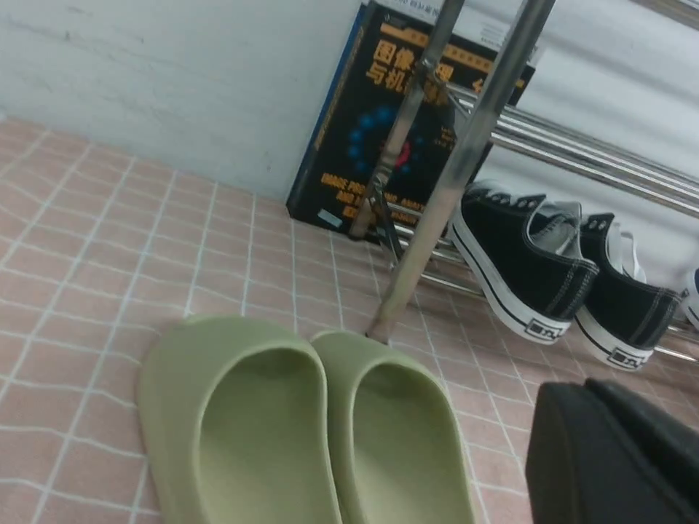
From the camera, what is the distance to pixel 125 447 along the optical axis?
0.40 metres

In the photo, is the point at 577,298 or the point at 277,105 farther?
the point at 277,105

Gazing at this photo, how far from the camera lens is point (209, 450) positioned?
40.7cm

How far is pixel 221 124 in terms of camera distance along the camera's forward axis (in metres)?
0.77

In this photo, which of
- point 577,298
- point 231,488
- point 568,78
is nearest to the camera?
point 231,488

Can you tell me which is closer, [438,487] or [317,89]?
[438,487]

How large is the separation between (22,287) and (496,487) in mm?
391

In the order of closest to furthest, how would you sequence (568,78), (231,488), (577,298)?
(231,488), (577,298), (568,78)

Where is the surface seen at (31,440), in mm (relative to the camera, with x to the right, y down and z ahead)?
(-185, 104, 379)

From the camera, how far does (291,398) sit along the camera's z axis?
1.451 ft

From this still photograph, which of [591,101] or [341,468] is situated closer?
[341,468]

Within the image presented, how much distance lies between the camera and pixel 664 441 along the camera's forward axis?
0.10 meters

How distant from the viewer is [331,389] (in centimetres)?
43.1

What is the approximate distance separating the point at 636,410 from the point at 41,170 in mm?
679

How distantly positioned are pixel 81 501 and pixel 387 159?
0.49 m

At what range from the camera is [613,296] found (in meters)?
0.59

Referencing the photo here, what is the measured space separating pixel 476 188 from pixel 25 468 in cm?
53.0

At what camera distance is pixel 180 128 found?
0.77 m

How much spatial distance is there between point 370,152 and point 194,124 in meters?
0.21

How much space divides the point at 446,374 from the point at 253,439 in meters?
0.24

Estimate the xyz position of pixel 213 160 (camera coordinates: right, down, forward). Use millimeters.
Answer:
(-164, -122, 789)

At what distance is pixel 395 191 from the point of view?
0.77 m

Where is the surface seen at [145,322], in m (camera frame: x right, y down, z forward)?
(-0.161, 0.047, 0.512)
